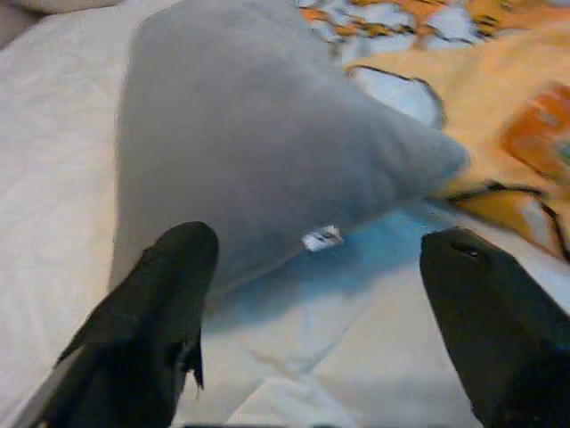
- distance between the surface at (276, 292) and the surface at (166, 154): 5.6 inches
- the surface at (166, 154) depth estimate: 10.0 inches
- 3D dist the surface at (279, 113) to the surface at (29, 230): 14.3 inches
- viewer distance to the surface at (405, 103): 14.3 inches
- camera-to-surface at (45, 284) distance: 14.4 inches
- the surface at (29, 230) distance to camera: 16.6 inches
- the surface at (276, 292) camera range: 12.2 inches
